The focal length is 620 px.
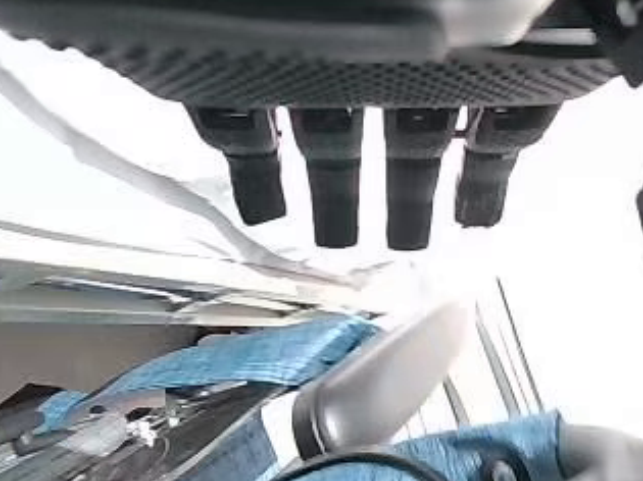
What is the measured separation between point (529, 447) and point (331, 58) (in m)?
0.109

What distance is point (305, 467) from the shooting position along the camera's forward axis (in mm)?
182

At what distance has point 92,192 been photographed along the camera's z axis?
0.363m

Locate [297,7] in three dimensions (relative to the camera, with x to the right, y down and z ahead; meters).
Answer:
(-0.002, -0.023, 0.065)

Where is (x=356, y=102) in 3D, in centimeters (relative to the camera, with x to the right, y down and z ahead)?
(0.5, -1.8, 8.6)

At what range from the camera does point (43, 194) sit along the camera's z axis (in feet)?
1.107

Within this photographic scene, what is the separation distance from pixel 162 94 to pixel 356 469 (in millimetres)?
111

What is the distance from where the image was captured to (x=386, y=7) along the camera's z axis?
63 mm

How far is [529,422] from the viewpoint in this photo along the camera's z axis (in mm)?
144

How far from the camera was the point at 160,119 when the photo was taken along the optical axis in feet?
1.172

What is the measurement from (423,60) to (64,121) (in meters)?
0.299

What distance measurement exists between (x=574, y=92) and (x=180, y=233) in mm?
363

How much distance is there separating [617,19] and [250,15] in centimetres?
3.7

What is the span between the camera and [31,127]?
333 mm

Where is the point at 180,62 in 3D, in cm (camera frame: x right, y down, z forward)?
(-1.6, -2.0, 7.7)

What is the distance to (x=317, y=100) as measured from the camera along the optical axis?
85 mm

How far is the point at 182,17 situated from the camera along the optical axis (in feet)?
0.223

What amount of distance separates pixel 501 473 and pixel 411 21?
0.117 m
